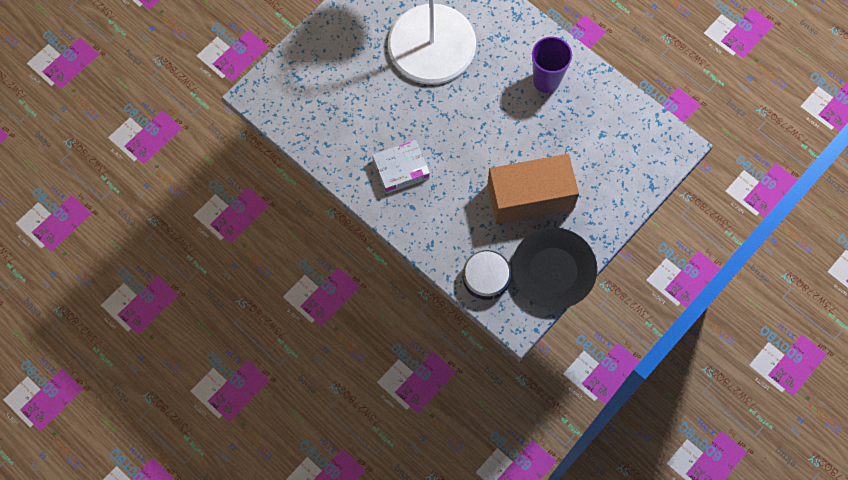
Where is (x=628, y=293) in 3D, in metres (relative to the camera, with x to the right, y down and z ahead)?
(0.495, 0.130, 2.797)

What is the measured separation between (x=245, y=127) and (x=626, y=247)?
1.01m

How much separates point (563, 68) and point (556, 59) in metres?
0.08

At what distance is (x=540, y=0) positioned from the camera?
120.16 inches

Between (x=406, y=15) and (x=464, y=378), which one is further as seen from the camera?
(x=464, y=378)

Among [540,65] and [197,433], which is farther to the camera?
[197,433]

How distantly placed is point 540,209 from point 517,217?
0.05 meters

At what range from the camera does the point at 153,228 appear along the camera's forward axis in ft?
9.38

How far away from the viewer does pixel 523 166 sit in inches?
80.29

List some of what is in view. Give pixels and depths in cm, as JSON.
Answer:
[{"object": "plate", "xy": [554, 268], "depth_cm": 206.1}, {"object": "cup", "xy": [550, 60], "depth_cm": 215.7}]

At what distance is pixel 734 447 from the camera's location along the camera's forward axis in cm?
267.8

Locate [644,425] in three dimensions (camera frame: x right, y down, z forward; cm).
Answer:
(51.5, 43.3, 269.5)

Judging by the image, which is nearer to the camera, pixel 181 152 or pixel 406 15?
pixel 406 15

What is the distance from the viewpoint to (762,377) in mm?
2729

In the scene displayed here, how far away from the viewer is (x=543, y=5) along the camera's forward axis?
3.05 metres

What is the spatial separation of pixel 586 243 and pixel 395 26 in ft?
1.83

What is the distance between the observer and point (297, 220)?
9.392 ft

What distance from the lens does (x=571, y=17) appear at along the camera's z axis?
303.5 centimetres
